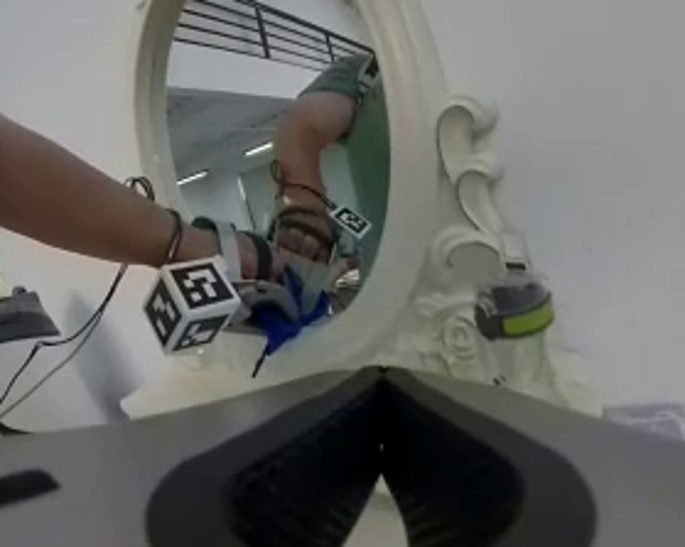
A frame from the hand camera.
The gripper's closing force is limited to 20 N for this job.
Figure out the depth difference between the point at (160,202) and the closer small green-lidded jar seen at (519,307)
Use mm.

The point at (160,202) is 331mm farther back.

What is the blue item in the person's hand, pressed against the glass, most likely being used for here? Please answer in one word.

Wiping

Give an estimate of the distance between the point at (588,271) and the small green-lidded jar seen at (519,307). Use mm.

The distance is about 103mm.

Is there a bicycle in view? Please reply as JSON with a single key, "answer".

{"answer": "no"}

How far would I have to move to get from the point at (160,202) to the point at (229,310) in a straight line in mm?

Around 308mm, point to point.

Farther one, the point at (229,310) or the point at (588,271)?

The point at (229,310) lies farther out.

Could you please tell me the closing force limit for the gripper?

The gripper's closing force limit is 20 N.

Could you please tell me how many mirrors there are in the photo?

There is one mirror in the photo.

